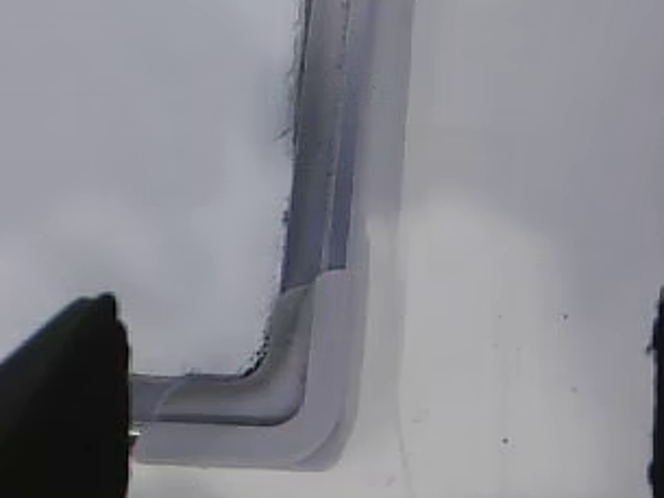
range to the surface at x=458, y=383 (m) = 0.283
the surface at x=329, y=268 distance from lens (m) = 0.280
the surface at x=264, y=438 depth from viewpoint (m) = 0.264
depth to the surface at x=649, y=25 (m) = 0.307
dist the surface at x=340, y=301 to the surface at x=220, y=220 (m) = 0.040
